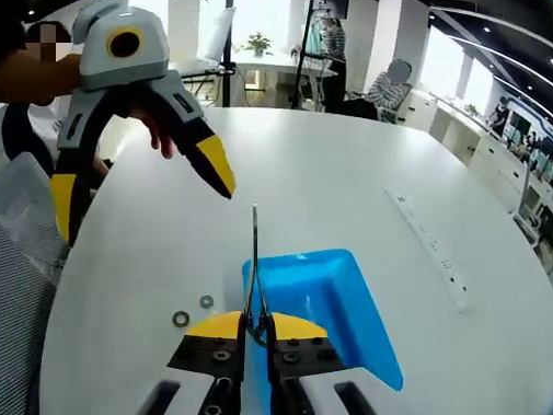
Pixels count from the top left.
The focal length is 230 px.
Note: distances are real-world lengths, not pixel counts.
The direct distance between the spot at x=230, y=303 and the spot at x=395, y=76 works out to 95.5 in.
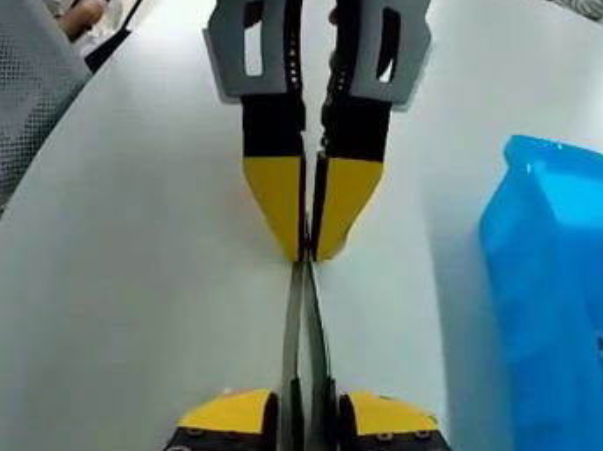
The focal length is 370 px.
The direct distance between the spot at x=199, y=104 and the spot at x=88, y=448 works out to 7.9 in.
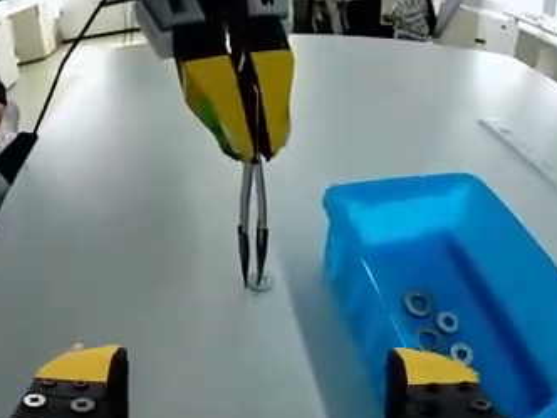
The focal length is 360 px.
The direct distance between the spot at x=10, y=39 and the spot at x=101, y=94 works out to 136.2 in.
